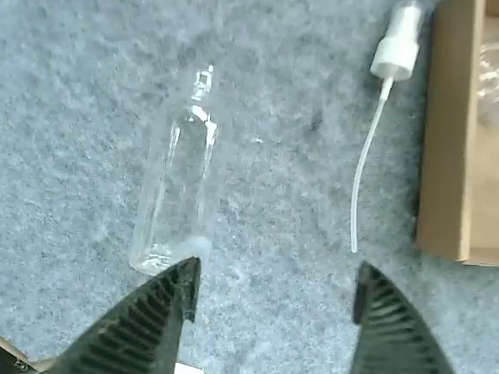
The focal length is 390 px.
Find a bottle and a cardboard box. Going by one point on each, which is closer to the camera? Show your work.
Bottle: at (181, 188), depth ≈ 23.1 cm
Cardboard box: at (458, 228), depth ≈ 20.3 cm
Comparison: 20.3 < 23.1
Closer: cardboard box
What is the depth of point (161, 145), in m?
0.228
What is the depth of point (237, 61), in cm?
22.8
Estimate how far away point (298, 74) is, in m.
0.232
